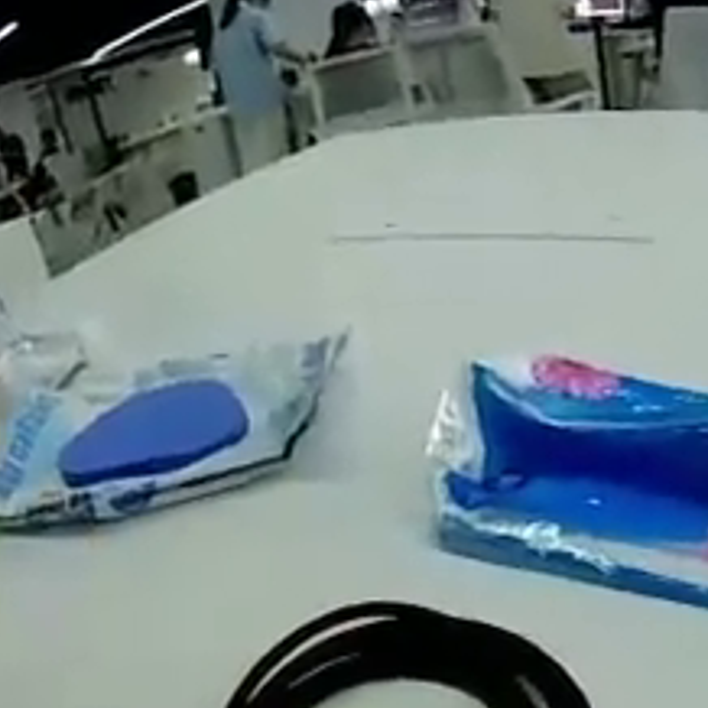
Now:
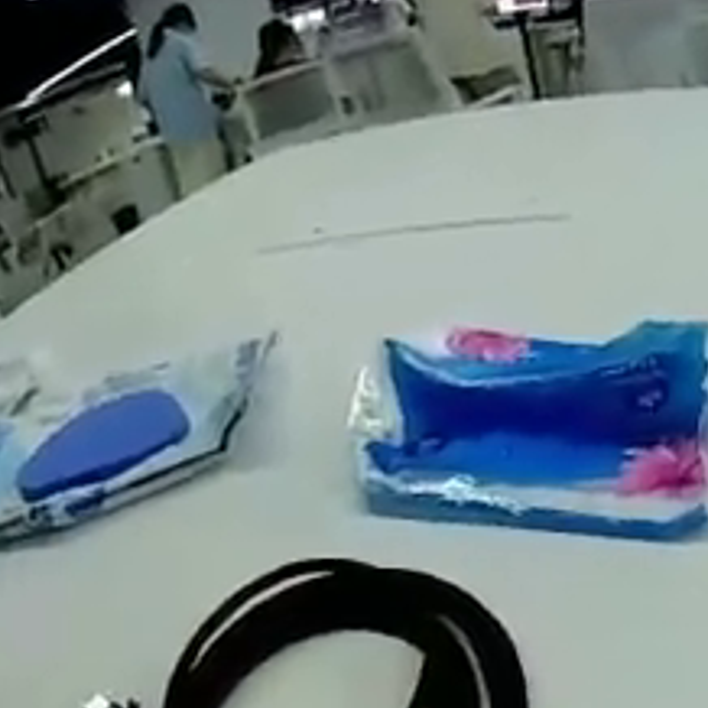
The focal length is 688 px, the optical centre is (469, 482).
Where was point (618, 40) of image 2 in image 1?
[698, 58]
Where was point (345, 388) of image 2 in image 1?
[423, 409]
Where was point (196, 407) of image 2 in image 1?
[256, 405]
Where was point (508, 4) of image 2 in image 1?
[585, 8]
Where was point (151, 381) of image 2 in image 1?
[208, 371]
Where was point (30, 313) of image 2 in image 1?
[82, 278]
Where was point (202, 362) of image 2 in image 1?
[265, 355]
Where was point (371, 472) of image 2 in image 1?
[449, 506]
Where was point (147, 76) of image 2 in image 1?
[217, 46]
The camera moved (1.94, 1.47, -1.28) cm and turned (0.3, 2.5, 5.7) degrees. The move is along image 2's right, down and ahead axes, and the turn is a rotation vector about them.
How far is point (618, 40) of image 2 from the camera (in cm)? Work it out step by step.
In image 1: (698, 58)
Lens distortion: too large to triangulate
Depth ≈ 135.9 cm
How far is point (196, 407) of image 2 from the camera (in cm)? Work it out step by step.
In image 1: (256, 405)
Lens distortion: too large to triangulate
Depth ≈ 33.5 cm
